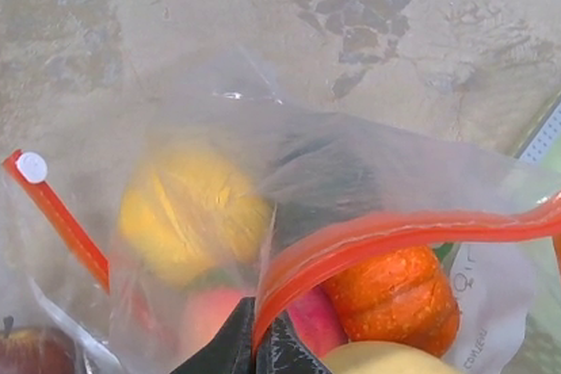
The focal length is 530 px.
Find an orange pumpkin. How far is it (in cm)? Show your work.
Location: (396, 298)
Edge pixels: (348, 335), (448, 285)
Apparent span = sqrt((448 - 348)**2 + (335 - 285)**2) = 112 px
Real span ~ 4.6 cm
Distance = focal length * real span / apparent span = 530 * 4.6 / 112 = 21.8 cm
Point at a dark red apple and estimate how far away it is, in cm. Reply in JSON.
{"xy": [26, 363], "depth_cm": 25.0}
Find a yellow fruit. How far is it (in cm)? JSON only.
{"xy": [206, 217], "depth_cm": 27.7}
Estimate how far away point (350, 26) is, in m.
0.397
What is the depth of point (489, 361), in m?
0.217
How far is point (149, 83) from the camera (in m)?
0.356
